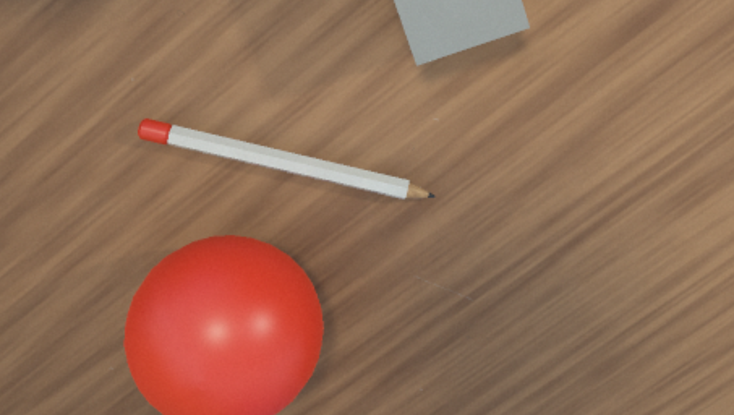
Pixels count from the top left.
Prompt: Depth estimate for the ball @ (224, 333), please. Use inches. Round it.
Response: 10

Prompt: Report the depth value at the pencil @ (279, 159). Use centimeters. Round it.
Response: 28

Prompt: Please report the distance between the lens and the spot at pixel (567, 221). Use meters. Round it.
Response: 0.29

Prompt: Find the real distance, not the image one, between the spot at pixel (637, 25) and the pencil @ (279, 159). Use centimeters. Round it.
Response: 13

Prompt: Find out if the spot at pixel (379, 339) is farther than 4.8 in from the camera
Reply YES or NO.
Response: YES

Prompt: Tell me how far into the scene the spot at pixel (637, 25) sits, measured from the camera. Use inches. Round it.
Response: 10

